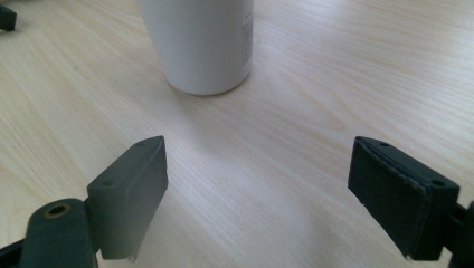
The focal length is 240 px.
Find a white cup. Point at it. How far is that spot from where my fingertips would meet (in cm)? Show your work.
Where the fingertips would meet: pixel (255, 147), depth ≈ 11.2 cm
White cup: pixel (199, 29), depth ≈ 13.4 cm
Forward = object depth - fingertip depth = 13.4 - 11.2 = 2.2 cm
Right of the fingertips ≈ -2.9 cm
Down from the fingertips ≈ -6.4 cm
Distance = √(forward² + right² + down²) = √(2.2² + (-2.9)² + (-6.4)²) = 7.4 cm
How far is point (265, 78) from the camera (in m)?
0.192
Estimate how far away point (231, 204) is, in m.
0.133
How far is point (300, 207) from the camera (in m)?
0.130
